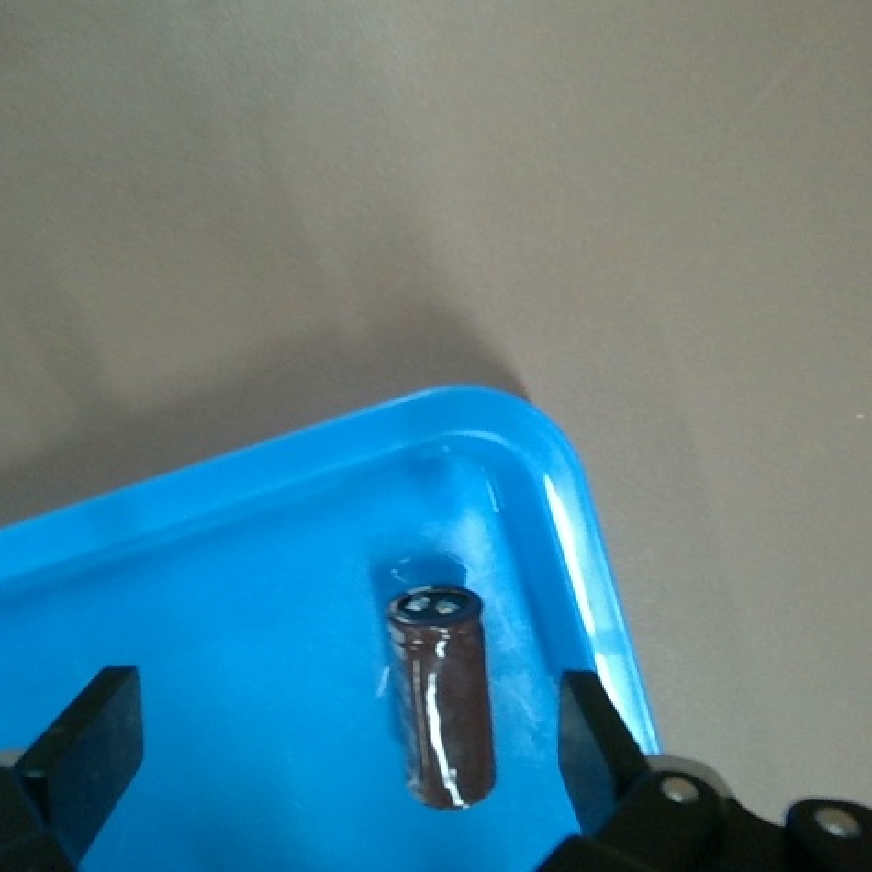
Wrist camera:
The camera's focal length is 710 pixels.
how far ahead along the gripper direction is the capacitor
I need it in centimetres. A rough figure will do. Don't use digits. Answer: four centimetres
